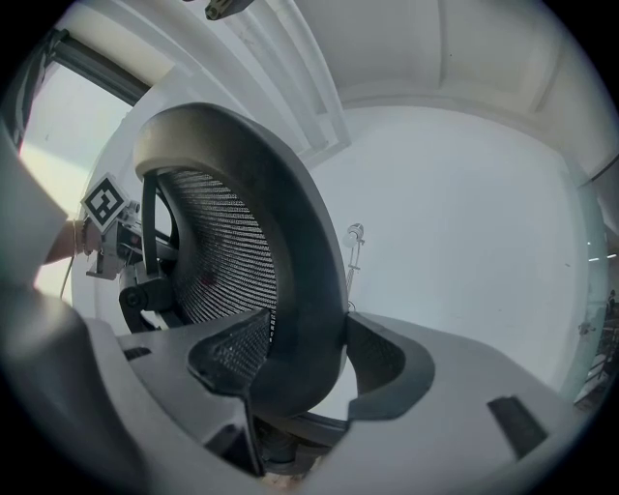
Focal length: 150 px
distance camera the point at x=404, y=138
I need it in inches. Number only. 30.2
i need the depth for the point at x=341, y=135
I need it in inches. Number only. 34.6
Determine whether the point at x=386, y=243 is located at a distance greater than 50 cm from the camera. Yes
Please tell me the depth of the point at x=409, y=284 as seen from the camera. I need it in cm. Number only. 61.8
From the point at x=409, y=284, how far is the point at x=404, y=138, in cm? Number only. 94.3
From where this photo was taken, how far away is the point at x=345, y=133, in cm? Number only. 85.5
